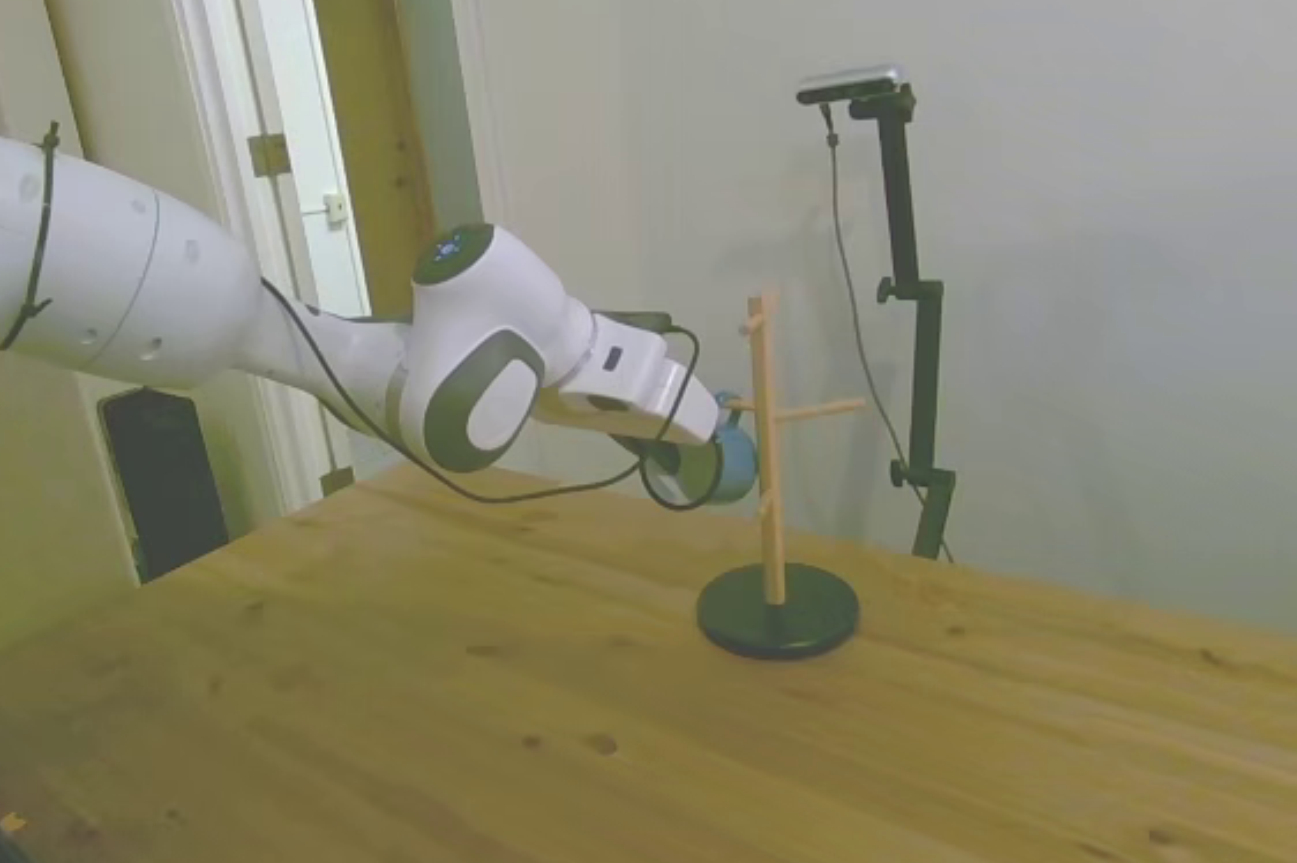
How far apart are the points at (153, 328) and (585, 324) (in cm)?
33.1
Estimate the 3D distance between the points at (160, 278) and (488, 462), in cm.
27.0
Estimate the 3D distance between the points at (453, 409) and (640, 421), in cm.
19.3
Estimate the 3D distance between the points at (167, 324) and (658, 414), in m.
0.37
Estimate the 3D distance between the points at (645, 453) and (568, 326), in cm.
20.4
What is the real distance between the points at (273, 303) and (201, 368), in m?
0.14
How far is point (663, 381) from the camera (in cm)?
71.4
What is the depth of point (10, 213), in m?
0.43
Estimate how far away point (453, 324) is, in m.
0.64
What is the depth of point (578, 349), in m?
0.70
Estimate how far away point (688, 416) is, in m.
0.72
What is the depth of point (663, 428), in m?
0.75
